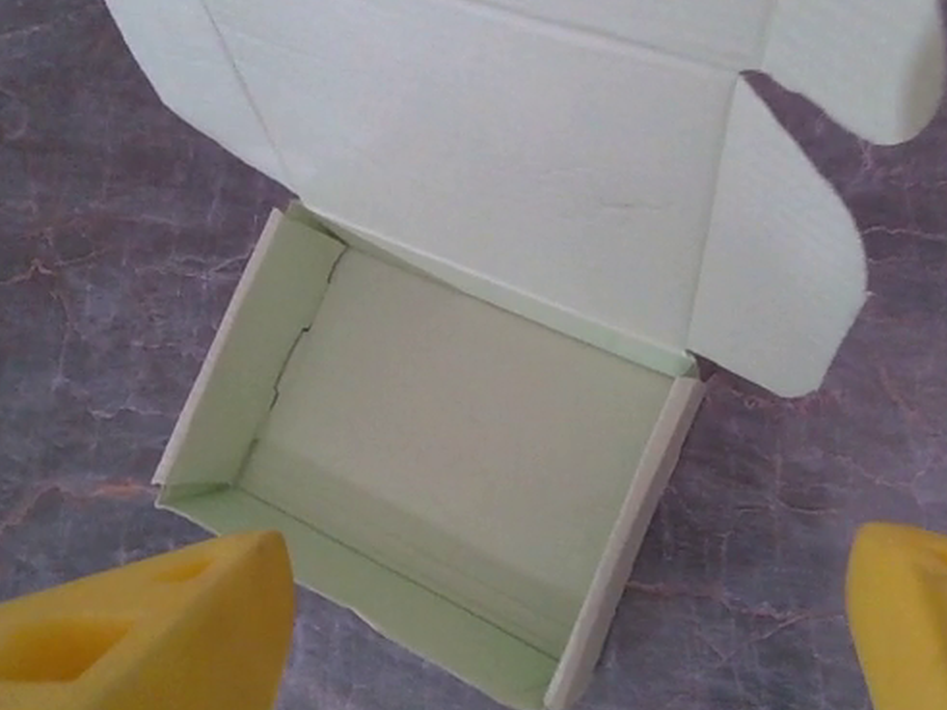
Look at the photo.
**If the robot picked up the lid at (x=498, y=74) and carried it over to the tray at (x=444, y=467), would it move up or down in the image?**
Down.

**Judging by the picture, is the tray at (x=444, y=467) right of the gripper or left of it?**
Left.

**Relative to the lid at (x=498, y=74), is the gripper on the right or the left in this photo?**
Right.

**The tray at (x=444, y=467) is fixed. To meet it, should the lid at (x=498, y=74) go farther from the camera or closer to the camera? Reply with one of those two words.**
Farther.

